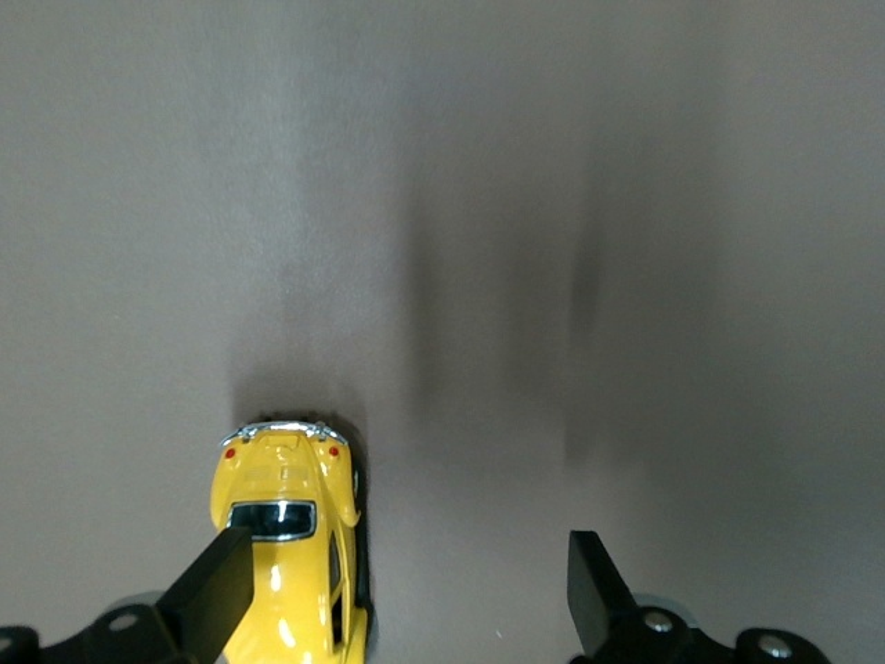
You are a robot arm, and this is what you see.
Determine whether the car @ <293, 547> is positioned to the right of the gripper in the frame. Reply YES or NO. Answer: NO
